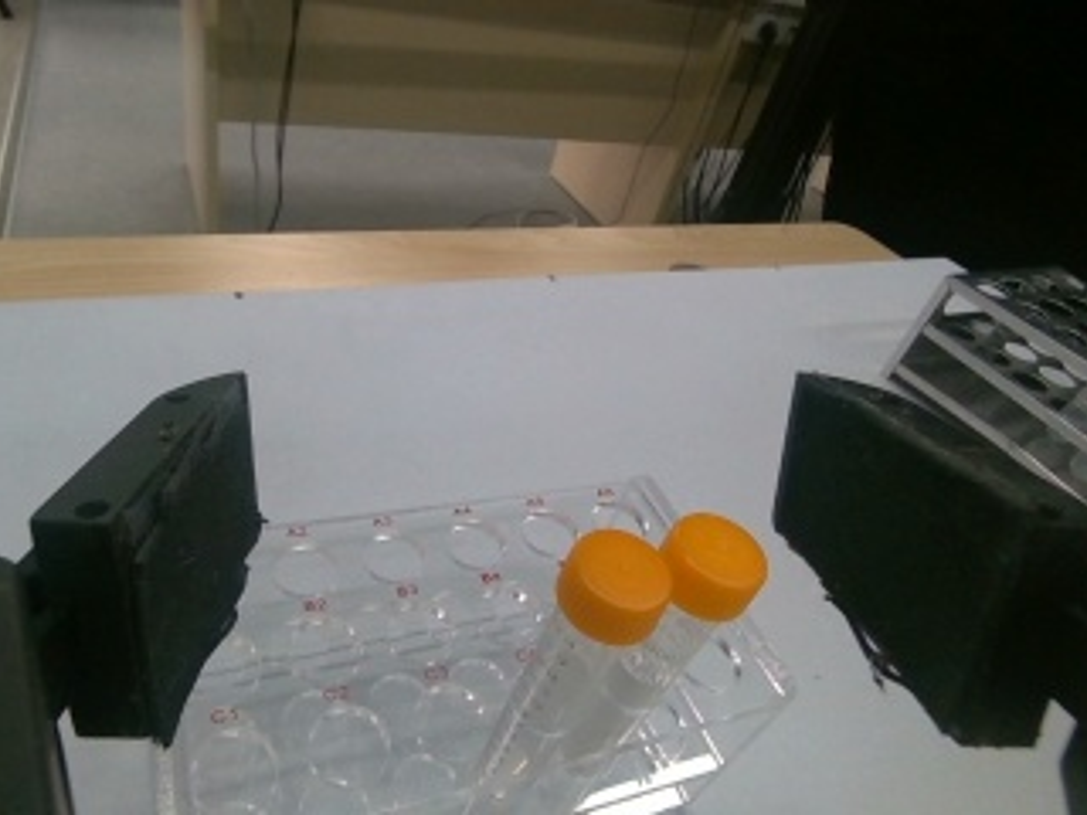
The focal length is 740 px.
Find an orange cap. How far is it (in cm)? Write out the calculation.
Location: (613, 582)
Edges: (589, 636), (637, 539)
Size in the image = sqrt((637 - 589)^2 + (636 - 539)^2) = 108 px
Actual size: about 2.2 cm
Depth = focal length * actual size / size in the image = 740 * 2.2 / 108 = 15.1 cm
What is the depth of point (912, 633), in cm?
8.0
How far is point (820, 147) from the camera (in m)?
1.466
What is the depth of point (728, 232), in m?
0.641
